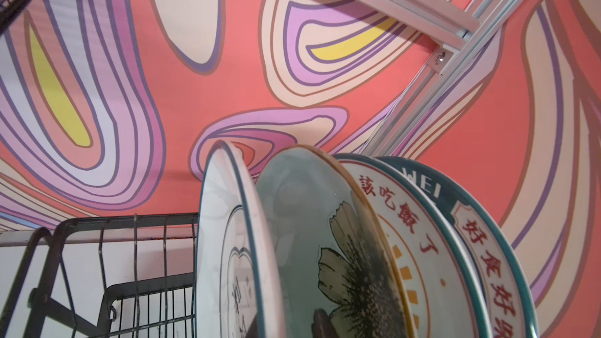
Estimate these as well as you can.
gripper close to the orange-sunburst plate at (414, 254): should it move right or left to line up? Right.
Is the dark-rimmed lettered plate at (495, 272) currently positioned right of the claw? Write 1 for yes and 0 for no. 1
